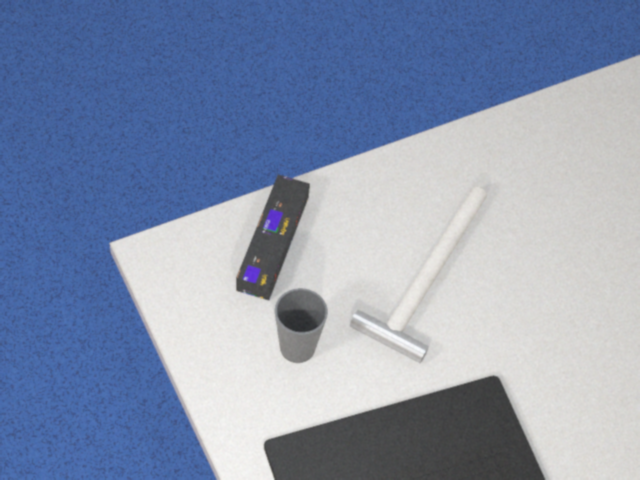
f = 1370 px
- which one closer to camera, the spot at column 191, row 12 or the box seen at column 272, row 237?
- the box seen at column 272, row 237
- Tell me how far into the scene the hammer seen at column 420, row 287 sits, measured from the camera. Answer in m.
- around 1.91 m
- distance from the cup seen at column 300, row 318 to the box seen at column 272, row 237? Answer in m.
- around 0.13 m
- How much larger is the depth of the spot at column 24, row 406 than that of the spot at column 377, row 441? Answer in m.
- around 1.01 m
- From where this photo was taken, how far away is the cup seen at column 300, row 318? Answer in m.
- around 1.86 m
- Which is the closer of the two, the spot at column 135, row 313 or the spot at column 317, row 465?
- the spot at column 317, row 465
